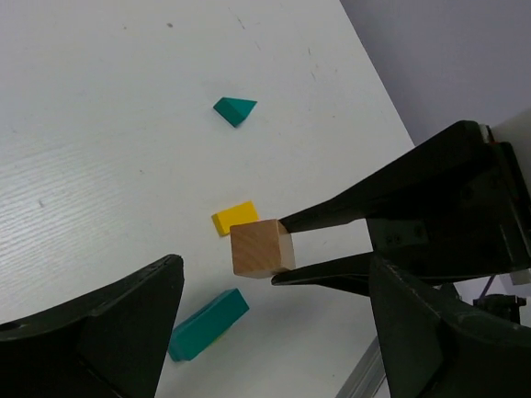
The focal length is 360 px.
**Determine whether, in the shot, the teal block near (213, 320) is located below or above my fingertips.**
Below

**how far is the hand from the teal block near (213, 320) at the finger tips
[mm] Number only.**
200

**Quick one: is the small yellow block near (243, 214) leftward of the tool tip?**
Yes

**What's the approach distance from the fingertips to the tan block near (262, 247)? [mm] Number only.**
24

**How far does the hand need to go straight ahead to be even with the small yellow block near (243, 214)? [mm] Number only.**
181

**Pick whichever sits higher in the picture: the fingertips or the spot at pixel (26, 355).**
The fingertips

